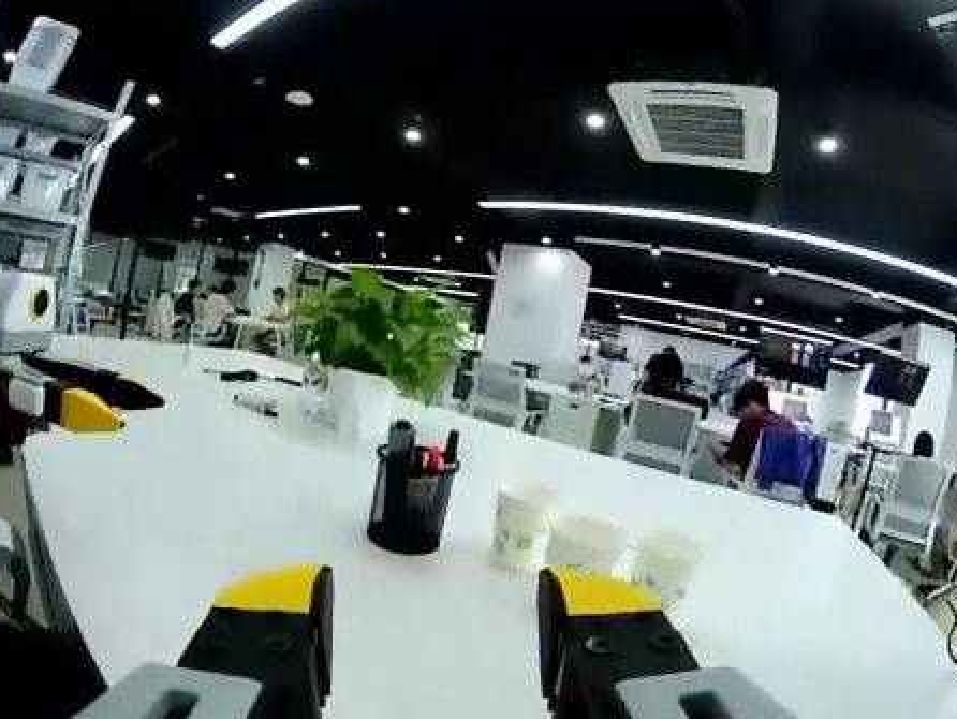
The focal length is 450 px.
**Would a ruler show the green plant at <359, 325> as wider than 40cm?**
No

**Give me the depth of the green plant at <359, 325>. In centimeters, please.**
84.1

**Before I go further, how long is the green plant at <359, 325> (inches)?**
13.2

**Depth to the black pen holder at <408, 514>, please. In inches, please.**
17.2

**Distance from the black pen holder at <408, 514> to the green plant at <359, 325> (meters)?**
0.475

